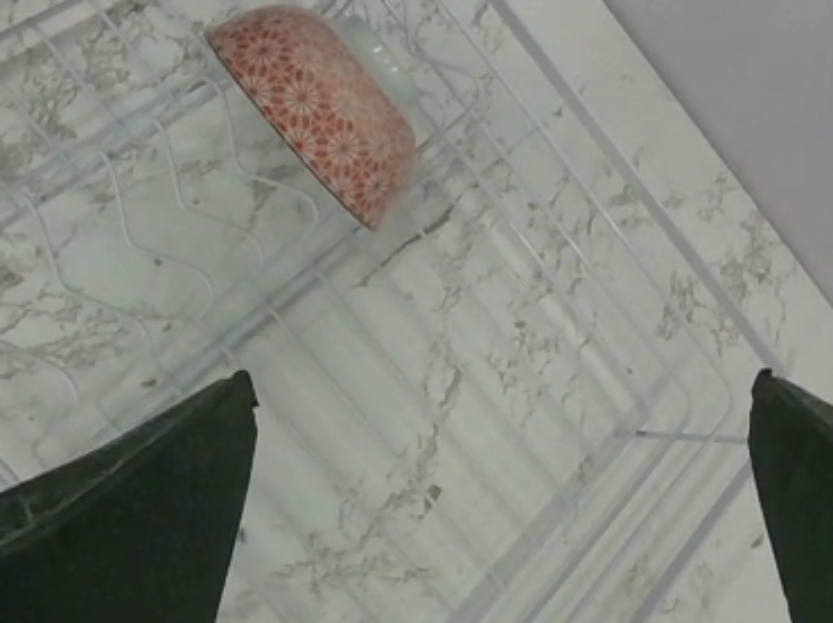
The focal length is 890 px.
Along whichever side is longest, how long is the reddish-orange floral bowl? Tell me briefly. The longest visible dimension of the reddish-orange floral bowl is 9.9 cm.
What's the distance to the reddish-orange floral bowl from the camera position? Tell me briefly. The z-distance from the camera to the reddish-orange floral bowl is 35.7 cm.
